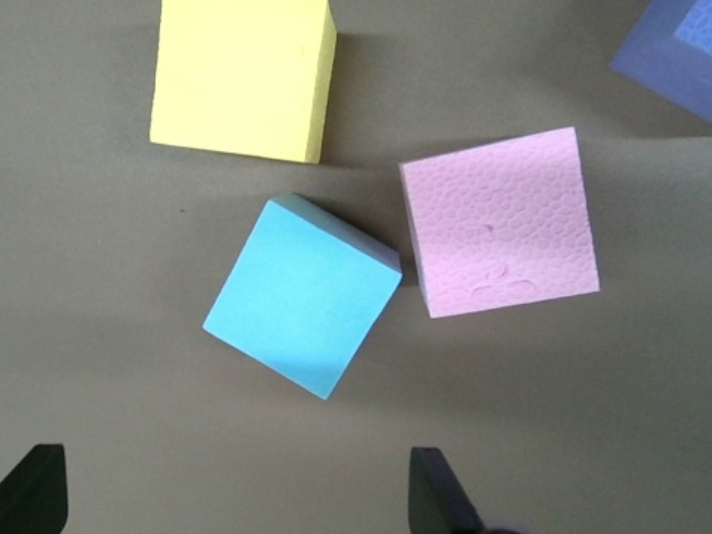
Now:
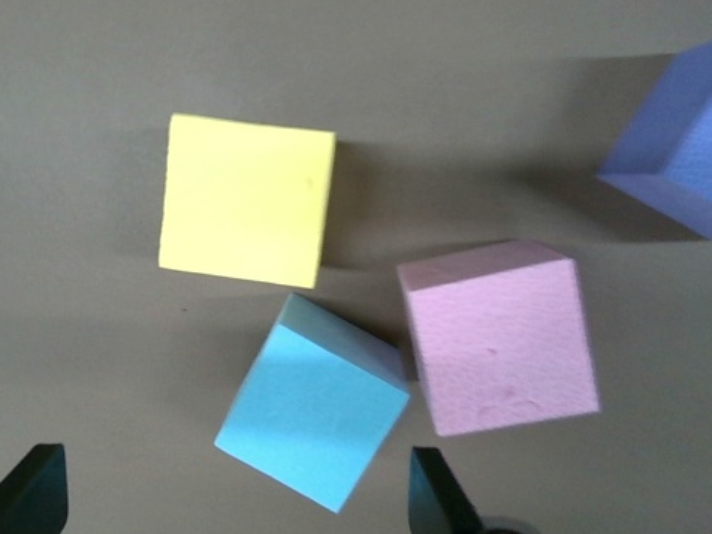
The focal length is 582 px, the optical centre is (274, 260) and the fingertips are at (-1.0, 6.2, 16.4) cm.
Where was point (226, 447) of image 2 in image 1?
[214, 330]
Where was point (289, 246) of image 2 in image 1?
[281, 115]
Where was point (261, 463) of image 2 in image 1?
[249, 346]
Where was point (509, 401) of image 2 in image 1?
[504, 281]
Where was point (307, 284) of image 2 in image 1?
[300, 158]
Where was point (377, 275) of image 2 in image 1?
[379, 173]
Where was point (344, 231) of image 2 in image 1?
[345, 127]
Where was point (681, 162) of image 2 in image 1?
[694, 20]
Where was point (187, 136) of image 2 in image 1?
[180, 4]
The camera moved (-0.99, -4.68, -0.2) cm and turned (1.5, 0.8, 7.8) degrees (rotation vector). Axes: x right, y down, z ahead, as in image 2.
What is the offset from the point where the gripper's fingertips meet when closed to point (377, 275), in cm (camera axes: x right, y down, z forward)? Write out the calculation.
In image 1: (379, 173)
Lens distortion: small
Corrected for the turn = (379, 173) rotated by (-1.5, -0.8, -7.8) degrees = (359, 176)
Shift in y = 176 − 275 = -99 px
Pixels from centre = 176 − 260 = -84 px
Depth = (focal length × move down − pixels from centre × move ahead) / shift = (582 × (-4.68) − (-84) × (-0.2)) / (-99) = (-2723.76 − 16.8) / (-99) = -2740.56 / (-99) = 27.7 cm
Right of the camera = (x − centre x) × depth / focal length = (377 − 274) × 27.7 / 582 = 4.9 cm
Down from the camera = (y − centre y) × depth / focal length = (275 − 260) × 27.7 / 582 = 0.7 cm
Offset = (right, down, depth) − fingertips = (4.9, 0.7, 27.7) − (-1.0, 6.2, 16.4) = (5.9, -5.5, 11.3) cm
Would the fingertips close on that exact spot? no
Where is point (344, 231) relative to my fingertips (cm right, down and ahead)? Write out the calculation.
In image 1: (345, 127)
Lens distortion: small
Corrected for the turn = (345, 127) rotated by (-1.5, -0.8, -7.8) degrees = (319, 135)
Shift in y = 135 − 231 = -96 px
Pixels from centre = 135 − 260 = -125 px
Depth = (focal length × move down − pixels from centre × move ahead) / shift = (582 × (-4.68) − (-125) × (-0.2)) / (-96) = (-2723.76 − 25) / (-96) = -2748.76 / (-96) = 28.6 cm
Right of the camera = (x − centre x) × depth / focal length = (344 − 274) × 28.6 / 582 = 3.4 cm
Down from the camera = (y − centre y) × depth / focal length = (231 − 260) × 28.6 / 582 = -1.4 cm
Offset = (right, down, depth) − fingertips = (3.4, -1.4, 28.6) − (-1.0, 6.2, 16.4) = (4.4, -7.6, 12.2) cm
Would the fingertips close on that exact spot? no
